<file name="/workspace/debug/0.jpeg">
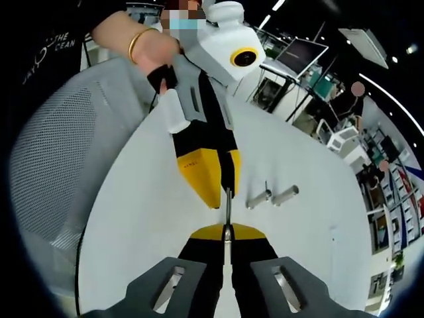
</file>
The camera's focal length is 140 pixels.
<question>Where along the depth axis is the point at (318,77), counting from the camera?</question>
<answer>113.3 cm</answer>
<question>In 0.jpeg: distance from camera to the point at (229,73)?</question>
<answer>12.6 cm</answer>
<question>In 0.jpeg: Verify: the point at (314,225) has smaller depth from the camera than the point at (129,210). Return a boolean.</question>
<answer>False</answer>
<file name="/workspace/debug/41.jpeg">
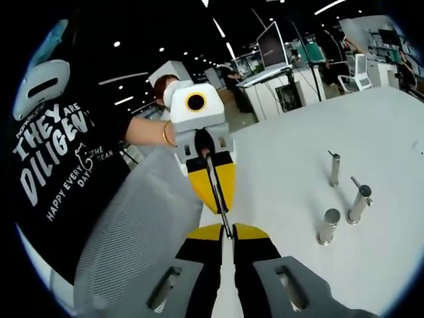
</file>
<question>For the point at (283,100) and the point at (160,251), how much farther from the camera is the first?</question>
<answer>189.2 cm</answer>
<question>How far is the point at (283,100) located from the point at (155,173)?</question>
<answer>245.3 cm</answer>
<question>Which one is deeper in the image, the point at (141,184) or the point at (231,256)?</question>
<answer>The point at (141,184)</answer>
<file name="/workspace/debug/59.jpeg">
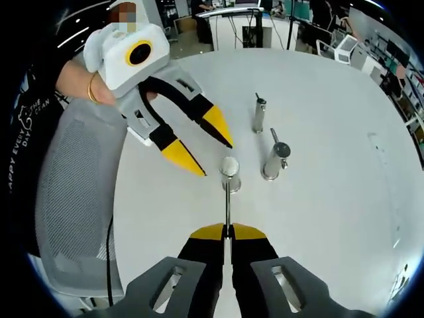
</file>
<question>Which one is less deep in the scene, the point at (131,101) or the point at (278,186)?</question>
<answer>The point at (131,101)</answer>
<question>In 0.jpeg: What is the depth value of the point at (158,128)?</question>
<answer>28.9 cm</answer>
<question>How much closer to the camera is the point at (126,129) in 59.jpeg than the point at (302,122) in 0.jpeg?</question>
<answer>195.0 cm</answer>
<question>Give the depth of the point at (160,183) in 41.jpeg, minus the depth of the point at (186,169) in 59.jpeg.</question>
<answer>10.2 cm</answer>
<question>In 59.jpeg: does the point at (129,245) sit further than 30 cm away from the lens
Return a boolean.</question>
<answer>False</answer>
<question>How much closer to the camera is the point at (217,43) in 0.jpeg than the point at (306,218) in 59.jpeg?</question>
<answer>7.1 cm</answer>
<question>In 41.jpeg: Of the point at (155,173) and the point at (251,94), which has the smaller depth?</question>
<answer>The point at (155,173)</answer>
